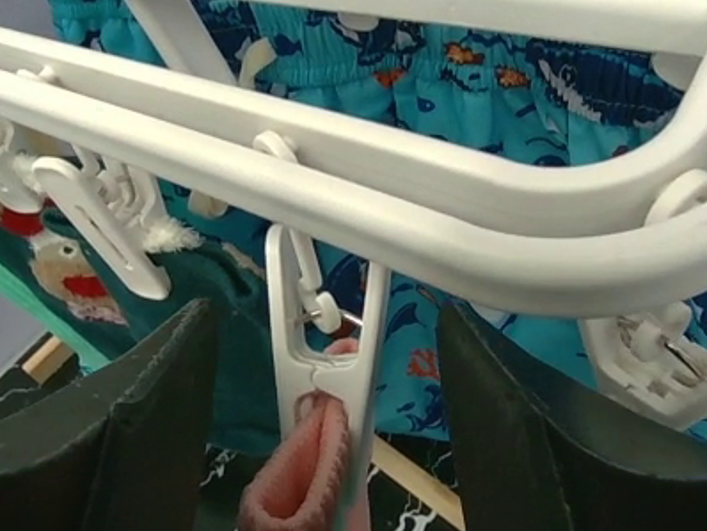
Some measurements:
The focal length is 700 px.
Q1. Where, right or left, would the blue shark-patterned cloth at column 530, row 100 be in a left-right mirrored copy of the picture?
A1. left

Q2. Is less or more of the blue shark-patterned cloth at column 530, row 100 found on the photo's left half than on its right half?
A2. less

